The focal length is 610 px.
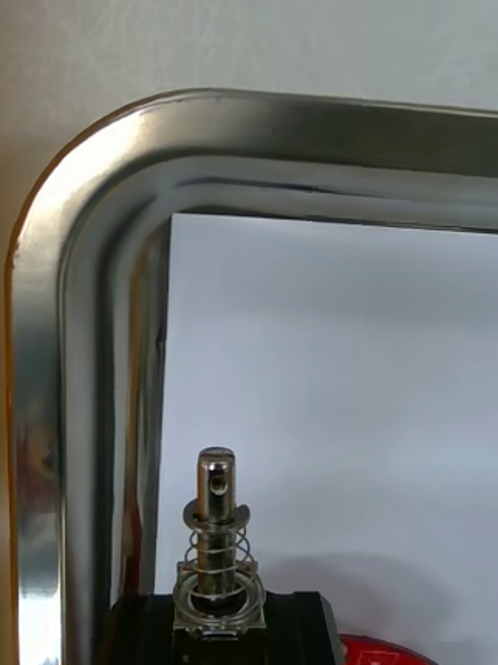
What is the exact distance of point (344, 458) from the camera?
0.519 ft

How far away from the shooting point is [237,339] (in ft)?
0.48

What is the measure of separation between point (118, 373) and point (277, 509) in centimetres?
5.7

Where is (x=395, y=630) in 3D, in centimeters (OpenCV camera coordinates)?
(4.1, 8.4, 17.3)

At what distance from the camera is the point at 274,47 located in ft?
0.44

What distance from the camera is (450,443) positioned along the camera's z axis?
0.16 meters

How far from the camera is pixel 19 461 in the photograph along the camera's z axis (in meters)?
0.12

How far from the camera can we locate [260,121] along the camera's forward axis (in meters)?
0.11

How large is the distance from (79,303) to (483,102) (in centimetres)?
10.3

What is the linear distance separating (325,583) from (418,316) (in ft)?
0.25

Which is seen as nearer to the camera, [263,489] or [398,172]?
[398,172]

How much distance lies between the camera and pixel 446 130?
112 millimetres

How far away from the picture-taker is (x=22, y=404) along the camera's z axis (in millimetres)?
119

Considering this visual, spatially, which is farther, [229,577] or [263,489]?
[263,489]

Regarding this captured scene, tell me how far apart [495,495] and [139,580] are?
0.319ft

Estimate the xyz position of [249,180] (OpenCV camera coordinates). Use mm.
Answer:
(0, -31, 124)

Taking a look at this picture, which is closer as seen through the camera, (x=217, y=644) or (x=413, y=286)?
(x=217, y=644)

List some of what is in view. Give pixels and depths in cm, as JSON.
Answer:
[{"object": "metal tray", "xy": [59, 265], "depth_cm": 11.4}]
